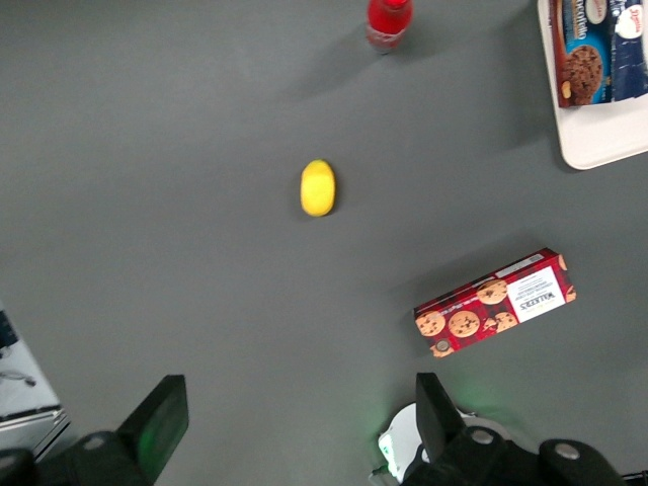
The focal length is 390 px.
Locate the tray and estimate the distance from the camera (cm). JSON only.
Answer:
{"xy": [598, 142], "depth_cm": 51.1}

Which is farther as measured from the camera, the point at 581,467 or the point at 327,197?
the point at 327,197

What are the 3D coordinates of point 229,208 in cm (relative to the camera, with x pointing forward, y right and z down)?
(55.0, -13.6, -5.6)

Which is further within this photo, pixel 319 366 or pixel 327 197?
pixel 319 366

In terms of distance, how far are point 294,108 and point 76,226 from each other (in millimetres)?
359

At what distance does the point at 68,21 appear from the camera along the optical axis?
1.626 ft

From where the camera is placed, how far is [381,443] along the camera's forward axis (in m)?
0.66

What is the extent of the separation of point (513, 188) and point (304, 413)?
478 millimetres

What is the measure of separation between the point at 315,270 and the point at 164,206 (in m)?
0.23

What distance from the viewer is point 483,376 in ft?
2.04

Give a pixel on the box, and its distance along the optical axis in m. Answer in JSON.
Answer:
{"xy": [598, 51], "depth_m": 0.421}

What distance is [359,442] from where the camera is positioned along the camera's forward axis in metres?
0.67

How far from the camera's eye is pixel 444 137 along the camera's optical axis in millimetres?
521

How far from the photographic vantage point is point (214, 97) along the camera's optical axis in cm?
50.5

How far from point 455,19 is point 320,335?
0.47 meters

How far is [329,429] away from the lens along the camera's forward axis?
66.3 cm

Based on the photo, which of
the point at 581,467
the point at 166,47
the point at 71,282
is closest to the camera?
the point at 581,467

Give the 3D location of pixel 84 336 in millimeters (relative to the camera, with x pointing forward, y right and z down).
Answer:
(619, -384, 140)

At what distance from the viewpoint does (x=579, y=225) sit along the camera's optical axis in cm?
55.0
